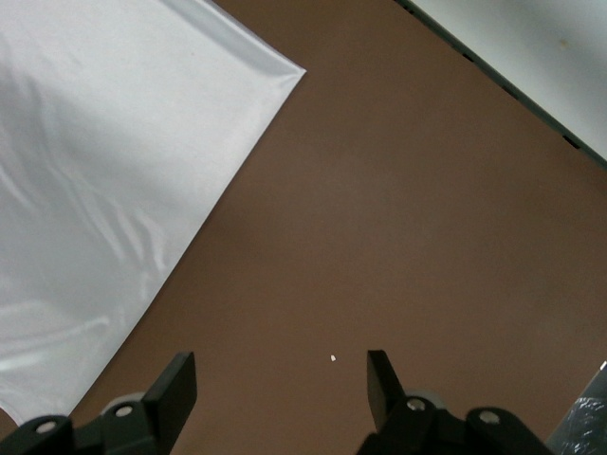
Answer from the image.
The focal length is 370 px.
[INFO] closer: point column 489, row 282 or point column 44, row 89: point column 44, row 89
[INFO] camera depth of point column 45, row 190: 21 in
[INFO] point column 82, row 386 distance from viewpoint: 23 in
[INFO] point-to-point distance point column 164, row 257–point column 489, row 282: 21 in
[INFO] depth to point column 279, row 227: 23 in
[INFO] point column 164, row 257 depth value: 22 in
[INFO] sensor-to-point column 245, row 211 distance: 23 in
